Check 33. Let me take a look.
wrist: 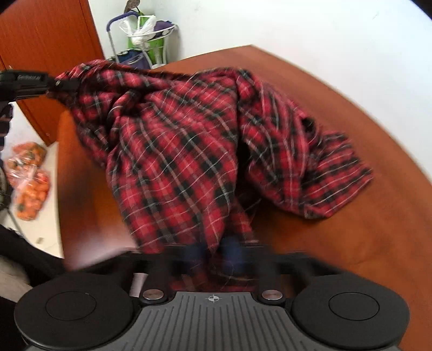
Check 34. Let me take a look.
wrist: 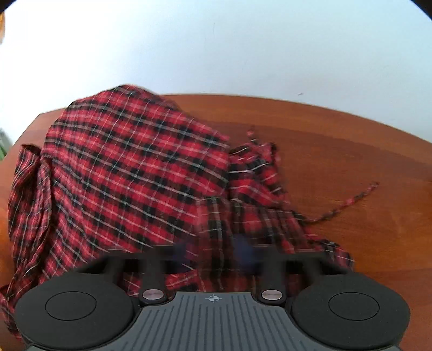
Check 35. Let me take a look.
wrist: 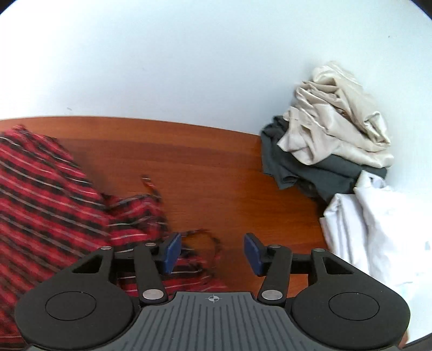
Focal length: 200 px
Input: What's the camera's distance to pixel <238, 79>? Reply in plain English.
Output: Approximately 435 mm.
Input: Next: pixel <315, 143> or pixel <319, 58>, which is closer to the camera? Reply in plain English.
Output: That would be pixel <315, 143>.
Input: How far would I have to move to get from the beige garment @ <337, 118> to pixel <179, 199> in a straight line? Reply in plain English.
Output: approx 349 mm
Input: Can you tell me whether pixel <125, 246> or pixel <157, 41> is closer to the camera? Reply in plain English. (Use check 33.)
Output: Pixel <125, 246> sits closer.
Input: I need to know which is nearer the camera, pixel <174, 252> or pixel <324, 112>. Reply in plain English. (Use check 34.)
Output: Pixel <174, 252> is closest.
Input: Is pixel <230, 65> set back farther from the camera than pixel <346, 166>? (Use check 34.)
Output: yes
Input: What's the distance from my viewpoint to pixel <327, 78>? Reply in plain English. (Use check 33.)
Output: The camera is 417 mm from pixel <327, 78>.
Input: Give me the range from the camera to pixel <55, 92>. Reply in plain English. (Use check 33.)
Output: Approximately 217 mm.
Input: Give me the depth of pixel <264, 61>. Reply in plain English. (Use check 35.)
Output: Roughly 401 mm.
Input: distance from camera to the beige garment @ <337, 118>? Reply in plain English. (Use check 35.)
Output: Depth: 339 mm.
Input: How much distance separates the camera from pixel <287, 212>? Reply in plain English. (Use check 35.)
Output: Around 382 mm.
